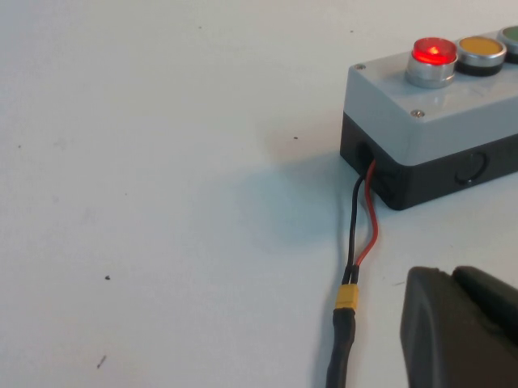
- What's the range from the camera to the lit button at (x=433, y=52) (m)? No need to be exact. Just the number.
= 0.27
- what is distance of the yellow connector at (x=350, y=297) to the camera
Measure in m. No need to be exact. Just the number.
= 0.25
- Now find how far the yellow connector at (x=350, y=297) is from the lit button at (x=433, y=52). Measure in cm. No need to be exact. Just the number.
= 14
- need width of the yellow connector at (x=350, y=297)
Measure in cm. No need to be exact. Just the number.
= 1
